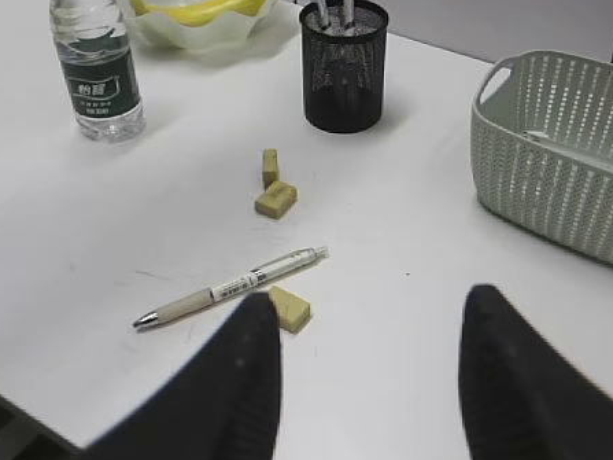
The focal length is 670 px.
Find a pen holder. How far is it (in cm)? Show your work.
Location: (342, 59)
Edge pixels: (303, 65), (383, 65)
Apparent span = 383 - 303 = 80 px
Real span: about 7.2 cm
Depth = focal length * real span / apparent span = 670 * 7.2 / 80 = 60.3 cm
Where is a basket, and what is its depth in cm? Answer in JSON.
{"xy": [571, 129], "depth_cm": 61.6}
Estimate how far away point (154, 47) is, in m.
0.749
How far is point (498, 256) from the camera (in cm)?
52.0
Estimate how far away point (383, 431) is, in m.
0.401
